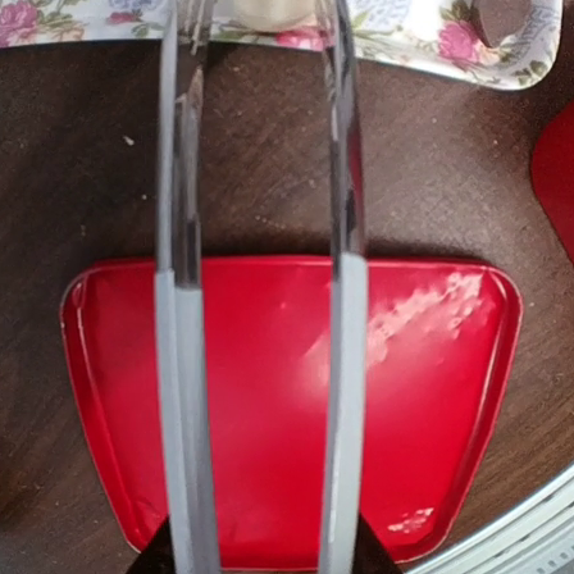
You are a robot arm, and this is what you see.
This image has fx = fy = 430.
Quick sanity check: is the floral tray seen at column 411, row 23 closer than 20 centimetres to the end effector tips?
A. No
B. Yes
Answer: B.
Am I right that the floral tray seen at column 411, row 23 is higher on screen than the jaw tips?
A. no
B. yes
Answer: B.
